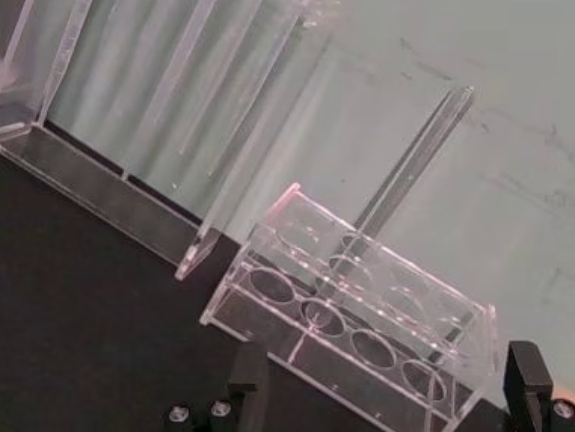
[INFO] depth at the point at column 234, row 249: 42.3 cm
[INFO] the point at column 234, row 249–the point at column 70, row 284 distance: 12.2 cm
[INFO] the point at column 310, row 237 depth: 40.8 cm
[INFO] camera-to-point at column 569, row 126 distance: 33.9 cm
[INFO] sensor-to-point at column 284, row 301 distance: 38.5 cm
[INFO] 3D distance between the point at column 400, row 147 and the point at column 310, row 237: 8.7 cm
